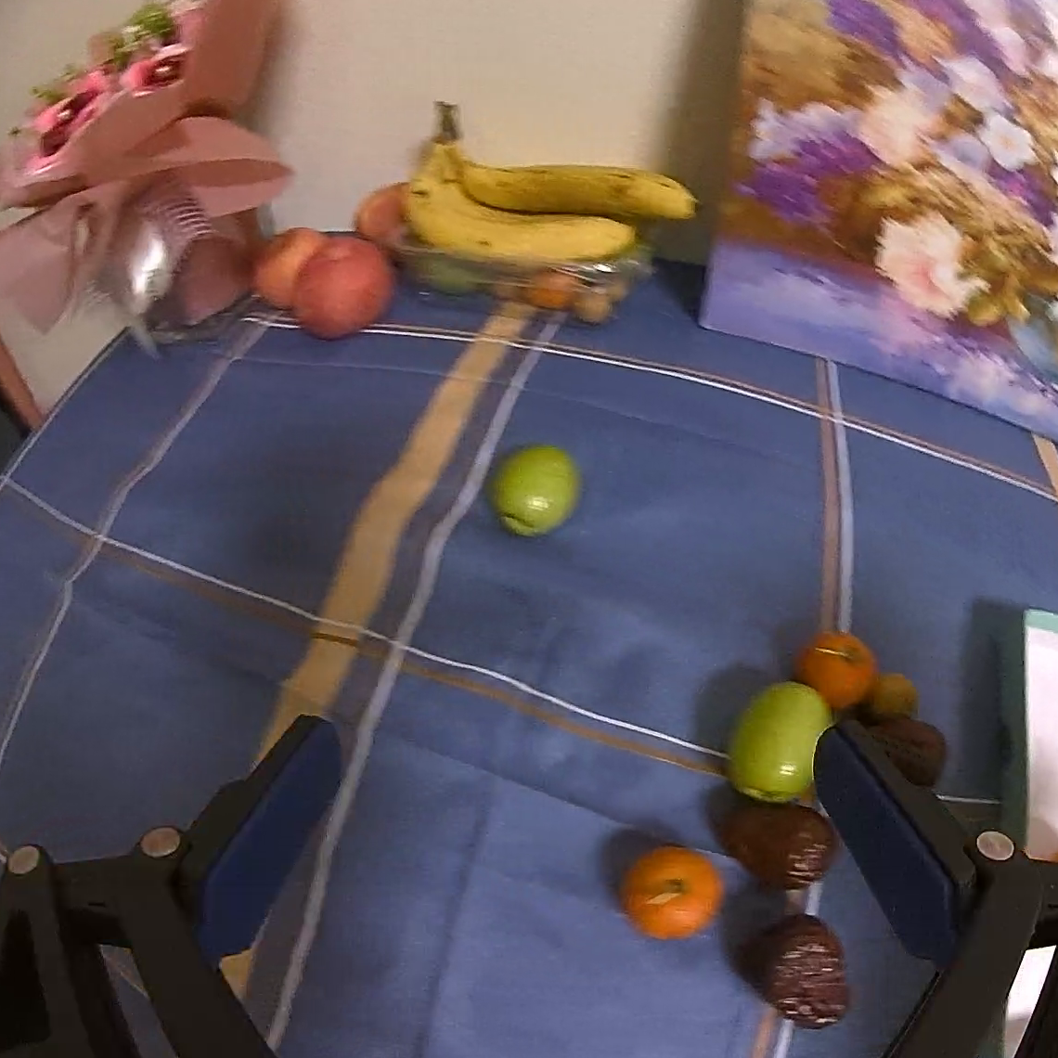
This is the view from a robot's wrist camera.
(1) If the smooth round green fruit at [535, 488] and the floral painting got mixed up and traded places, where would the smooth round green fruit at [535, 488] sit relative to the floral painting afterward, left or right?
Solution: Right
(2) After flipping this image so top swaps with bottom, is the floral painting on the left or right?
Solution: Right
